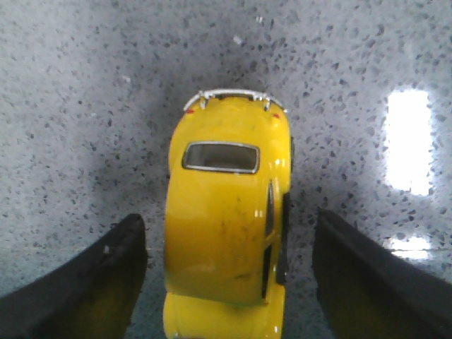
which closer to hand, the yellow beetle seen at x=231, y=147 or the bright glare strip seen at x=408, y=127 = the yellow beetle
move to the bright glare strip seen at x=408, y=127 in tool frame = right 0.065 m, up 0.038 m and forward 0.021 m
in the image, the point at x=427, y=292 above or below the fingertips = below
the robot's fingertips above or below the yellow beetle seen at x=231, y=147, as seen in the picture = below
